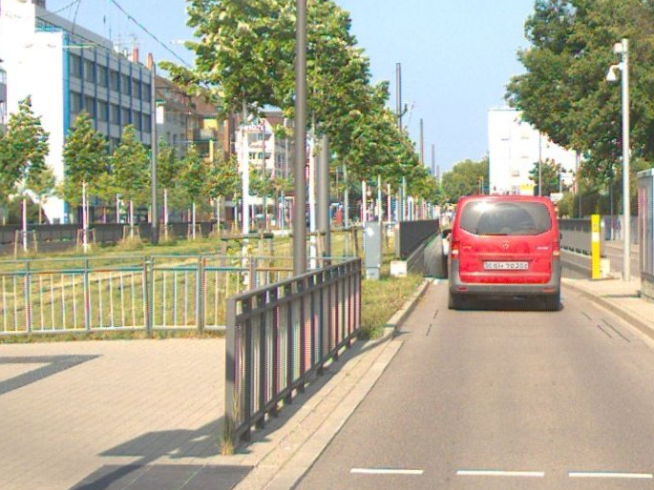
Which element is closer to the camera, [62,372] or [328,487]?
[328,487]

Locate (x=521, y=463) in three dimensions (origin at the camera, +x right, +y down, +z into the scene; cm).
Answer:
(121, 130, 954)

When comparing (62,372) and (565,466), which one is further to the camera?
(62,372)

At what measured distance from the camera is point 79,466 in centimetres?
938

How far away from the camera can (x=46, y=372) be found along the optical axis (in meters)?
15.0

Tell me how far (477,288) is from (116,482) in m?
15.8

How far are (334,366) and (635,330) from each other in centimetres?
627

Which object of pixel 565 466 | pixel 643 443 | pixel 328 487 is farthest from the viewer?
pixel 643 443

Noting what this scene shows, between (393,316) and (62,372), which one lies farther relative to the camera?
(393,316)

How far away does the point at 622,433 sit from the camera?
35.5 feet

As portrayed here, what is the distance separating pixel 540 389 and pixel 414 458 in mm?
4048

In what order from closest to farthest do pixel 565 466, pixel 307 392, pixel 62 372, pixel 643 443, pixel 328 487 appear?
pixel 328 487 < pixel 565 466 < pixel 643 443 < pixel 307 392 < pixel 62 372

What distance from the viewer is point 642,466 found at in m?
9.48

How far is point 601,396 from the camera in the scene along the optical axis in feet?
42.7

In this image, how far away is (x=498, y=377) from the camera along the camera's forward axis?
14509 millimetres

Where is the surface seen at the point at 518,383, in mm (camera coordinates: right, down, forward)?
(1760, 1221, 14077)

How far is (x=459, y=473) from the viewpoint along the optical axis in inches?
360

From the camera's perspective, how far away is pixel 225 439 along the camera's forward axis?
9864mm

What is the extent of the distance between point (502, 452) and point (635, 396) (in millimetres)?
3384

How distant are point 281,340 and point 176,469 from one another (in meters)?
2.72

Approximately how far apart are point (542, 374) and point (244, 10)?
8.92 metres

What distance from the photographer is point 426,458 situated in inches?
381

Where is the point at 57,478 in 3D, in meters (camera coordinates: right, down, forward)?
(-1.50, 1.25, 8.97)
